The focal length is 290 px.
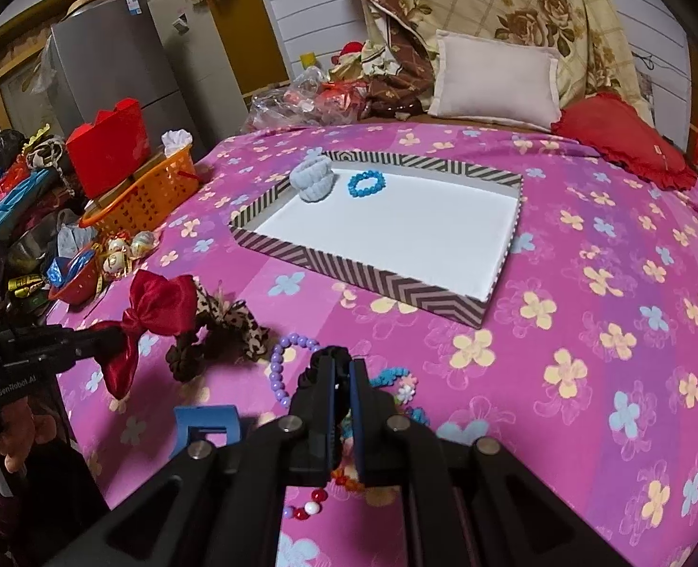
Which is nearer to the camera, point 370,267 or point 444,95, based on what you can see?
point 370,267

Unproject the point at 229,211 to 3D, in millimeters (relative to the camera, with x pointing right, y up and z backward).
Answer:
(-204, 125, -455)

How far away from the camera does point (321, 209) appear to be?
0.400m

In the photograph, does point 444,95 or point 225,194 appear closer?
point 225,194

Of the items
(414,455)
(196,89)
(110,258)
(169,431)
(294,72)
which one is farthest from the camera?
(196,89)

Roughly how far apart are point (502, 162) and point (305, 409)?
19.19 inches

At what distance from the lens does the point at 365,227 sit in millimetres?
348

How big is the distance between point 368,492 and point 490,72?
994mm

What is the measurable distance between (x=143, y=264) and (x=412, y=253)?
0.468 metres

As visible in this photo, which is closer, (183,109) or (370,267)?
(370,267)

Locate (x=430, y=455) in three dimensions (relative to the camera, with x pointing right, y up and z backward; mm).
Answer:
(22, -44, -63)

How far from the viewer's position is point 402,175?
0.417m

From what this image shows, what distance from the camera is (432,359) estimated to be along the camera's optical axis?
21.3 centimetres

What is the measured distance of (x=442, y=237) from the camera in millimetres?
306

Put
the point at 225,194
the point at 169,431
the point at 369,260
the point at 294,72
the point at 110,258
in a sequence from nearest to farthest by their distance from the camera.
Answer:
the point at 169,431
the point at 369,260
the point at 110,258
the point at 225,194
the point at 294,72

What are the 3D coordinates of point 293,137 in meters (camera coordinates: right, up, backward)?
(-0.154, 0.414, -0.736)

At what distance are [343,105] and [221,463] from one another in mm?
971

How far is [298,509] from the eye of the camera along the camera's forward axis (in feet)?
0.478

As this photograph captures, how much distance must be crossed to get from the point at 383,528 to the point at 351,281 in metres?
0.215

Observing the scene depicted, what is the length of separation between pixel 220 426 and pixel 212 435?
3.0cm

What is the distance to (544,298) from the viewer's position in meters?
0.224

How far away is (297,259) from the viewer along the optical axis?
312 mm

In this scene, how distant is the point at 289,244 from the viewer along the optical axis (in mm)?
295
